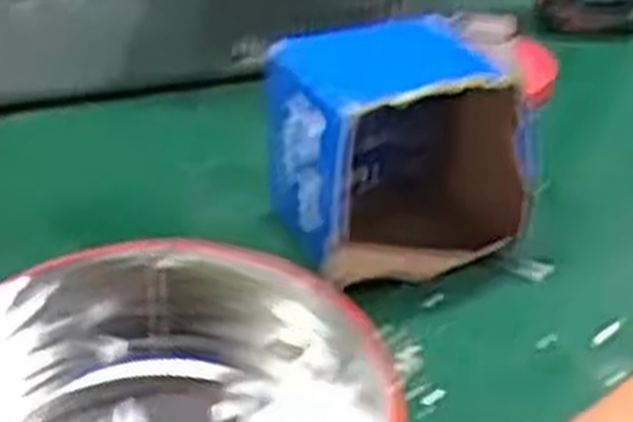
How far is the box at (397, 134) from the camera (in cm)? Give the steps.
Edge pixels: (402, 17), (400, 279)
Actual size ≈ 17.1 cm
Size in pixels = sqrt((402 - 400)^2 + (279 - 17)^2) = 262 px
Focal length ≈ 1170 px
Distance = focal length * actual size / size in pixels = 1170 * 17.1 / 262 = 76.4 cm
